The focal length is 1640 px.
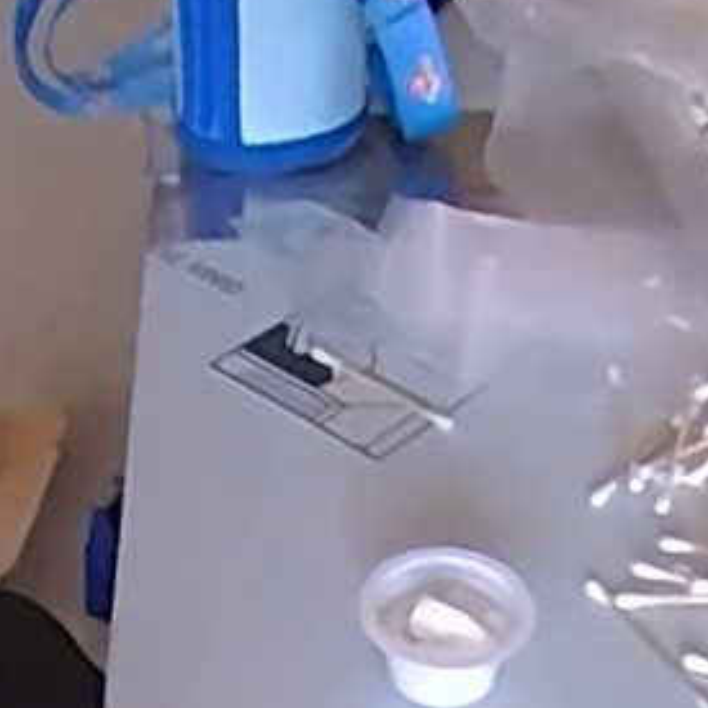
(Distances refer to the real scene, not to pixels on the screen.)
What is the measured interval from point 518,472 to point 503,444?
0.64 inches

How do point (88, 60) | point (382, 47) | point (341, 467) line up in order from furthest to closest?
point (88, 60) > point (382, 47) > point (341, 467)

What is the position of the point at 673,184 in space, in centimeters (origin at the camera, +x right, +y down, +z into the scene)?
(13.9, -7.3, 74.5)

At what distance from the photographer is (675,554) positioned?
0.57 metres

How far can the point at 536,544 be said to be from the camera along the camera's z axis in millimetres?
586

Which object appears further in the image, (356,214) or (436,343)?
(356,214)

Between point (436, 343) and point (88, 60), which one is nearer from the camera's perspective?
point (436, 343)

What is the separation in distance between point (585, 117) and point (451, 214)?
0.315ft

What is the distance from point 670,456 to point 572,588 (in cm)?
8.0

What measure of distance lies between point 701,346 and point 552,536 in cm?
11.7

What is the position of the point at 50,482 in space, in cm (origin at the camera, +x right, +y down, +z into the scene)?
(-23.8, 10.1, 126.9)

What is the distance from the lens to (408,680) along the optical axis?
51.9cm

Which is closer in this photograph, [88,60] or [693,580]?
[693,580]

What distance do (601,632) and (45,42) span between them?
19.20 inches

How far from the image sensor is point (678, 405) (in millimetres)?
636

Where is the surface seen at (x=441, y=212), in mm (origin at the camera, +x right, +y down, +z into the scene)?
(37, -61, 731)

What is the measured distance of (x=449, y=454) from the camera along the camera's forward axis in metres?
0.63

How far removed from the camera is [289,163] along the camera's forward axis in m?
0.80

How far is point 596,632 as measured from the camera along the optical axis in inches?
21.74

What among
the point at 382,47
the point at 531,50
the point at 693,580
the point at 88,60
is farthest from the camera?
the point at 88,60

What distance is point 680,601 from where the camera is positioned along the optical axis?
22.13 inches

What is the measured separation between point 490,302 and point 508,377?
44 mm

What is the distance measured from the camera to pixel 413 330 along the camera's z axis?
0.68 m
